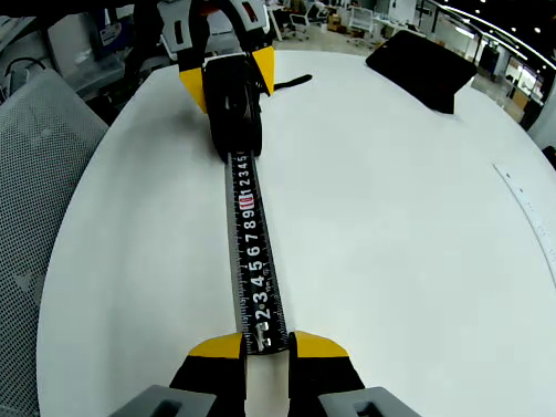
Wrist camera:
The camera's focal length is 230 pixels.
- the spot at pixel (185, 333) compared to the spot at pixel (365, 42), nearer: The spot at pixel (185, 333).
- estimated depth of the spot at pixel (332, 240): 16.1 centimetres.
- the spot at pixel (390, 304) ↔ the spot at pixel (185, 333) distance: 13.2 centimetres.
- the spot at pixel (203, 260) depth estimate: 14.9 centimetres.
- further back: the spot at pixel (390, 304) or the spot at pixel (231, 201): The spot at pixel (231, 201).
- depth at the spot at pixel (164, 250): 15.2 centimetres.
